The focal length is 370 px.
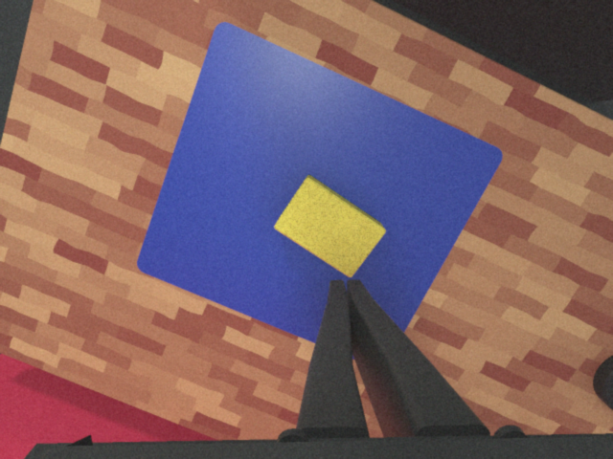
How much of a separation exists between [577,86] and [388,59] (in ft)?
3.051

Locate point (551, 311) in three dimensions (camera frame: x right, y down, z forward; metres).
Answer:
(0.327, 0.109, 0.494)

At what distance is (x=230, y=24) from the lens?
422mm

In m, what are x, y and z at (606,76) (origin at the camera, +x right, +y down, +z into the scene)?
(0.741, -0.377, 0.913)

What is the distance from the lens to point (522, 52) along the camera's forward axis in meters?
0.988

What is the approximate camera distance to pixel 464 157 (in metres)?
0.448

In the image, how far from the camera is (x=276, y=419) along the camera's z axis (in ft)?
1.819

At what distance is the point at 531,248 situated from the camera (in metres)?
0.474

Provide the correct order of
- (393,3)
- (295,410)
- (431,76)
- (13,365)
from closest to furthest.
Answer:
(431,76)
(295,410)
(13,365)
(393,3)

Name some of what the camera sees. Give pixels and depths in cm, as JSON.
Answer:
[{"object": "sponge", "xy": [329, 226], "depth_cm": 43.5}]

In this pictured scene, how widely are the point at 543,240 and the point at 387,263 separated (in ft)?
0.651

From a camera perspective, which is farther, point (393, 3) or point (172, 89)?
point (393, 3)

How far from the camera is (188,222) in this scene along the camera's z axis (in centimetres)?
48.2

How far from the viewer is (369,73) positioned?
43.0cm

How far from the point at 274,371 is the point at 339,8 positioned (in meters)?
0.477

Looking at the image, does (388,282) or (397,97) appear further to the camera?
(388,282)

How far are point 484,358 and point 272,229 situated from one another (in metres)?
0.344

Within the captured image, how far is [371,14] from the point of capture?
16.34 inches
